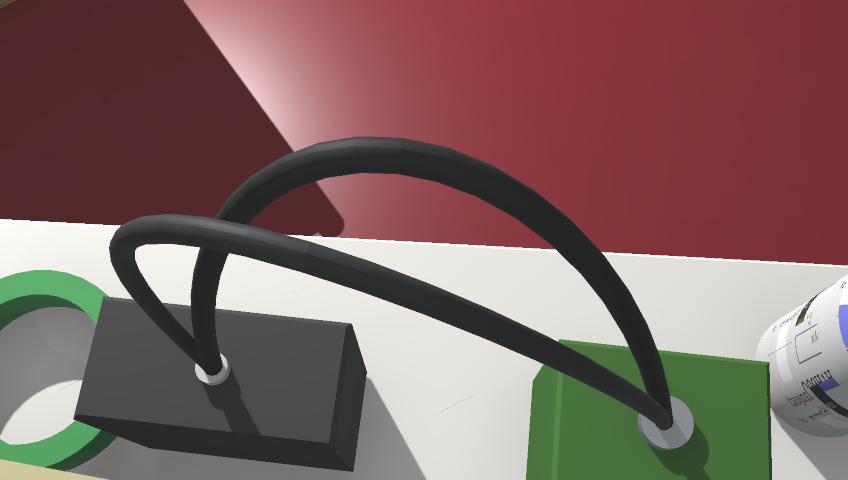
**Question:** how far away is point (32, 25) from the camera in this shot
**Answer:** Around 134.9cm

**Question:** How far is it from point (107, 335) over to point (238, 233)?
**Answer:** Around 22.3cm

**Question:** Need depth of point (560, 439) from the camera.
**Answer:** Around 34.8cm

**Question:** Does point (107, 335) lie beyond 28cm of the camera?
**Answer:** Yes

**Question:** Of the two, point (219, 267) and point (459, 8), which is closest to the camera?
**Answer:** Point (219, 267)

**Question:** What's the camera depth reading for point (845, 194)?
**Answer:** Around 125.3cm

